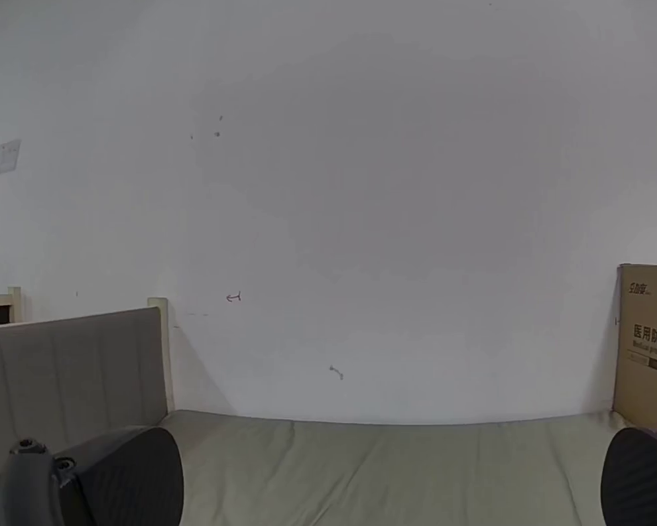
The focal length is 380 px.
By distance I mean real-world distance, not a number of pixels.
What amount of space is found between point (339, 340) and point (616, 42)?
1.50m

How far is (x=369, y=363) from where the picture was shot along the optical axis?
111.7 cm

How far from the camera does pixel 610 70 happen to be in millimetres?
975

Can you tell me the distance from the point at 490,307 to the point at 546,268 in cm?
21.8

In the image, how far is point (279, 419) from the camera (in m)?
1.15

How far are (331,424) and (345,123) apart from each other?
943mm

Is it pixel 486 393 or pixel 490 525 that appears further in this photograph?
pixel 486 393

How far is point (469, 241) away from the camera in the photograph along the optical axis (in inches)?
42.19

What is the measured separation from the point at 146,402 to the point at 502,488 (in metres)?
1.01

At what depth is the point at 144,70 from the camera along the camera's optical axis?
1.30 m

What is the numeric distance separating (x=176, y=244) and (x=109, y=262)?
0.32 m

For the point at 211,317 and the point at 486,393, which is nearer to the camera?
the point at 486,393

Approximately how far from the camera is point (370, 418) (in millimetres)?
1113

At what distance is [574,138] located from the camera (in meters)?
1.01

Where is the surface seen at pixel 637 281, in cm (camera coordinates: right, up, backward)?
(92.4, -6.3, -87.5)

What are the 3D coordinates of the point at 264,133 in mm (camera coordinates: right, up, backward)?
(-218, 422, -1193)

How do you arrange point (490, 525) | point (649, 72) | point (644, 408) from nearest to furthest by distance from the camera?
point (490, 525)
point (644, 408)
point (649, 72)

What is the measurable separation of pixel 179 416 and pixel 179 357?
0.663ft

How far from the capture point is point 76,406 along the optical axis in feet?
2.50

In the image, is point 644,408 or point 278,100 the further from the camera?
point 278,100

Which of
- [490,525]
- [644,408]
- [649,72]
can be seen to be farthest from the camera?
[649,72]

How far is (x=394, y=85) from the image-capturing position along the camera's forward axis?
112.0 cm

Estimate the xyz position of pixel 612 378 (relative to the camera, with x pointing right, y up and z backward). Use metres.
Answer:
(0.926, -0.399, -0.971)
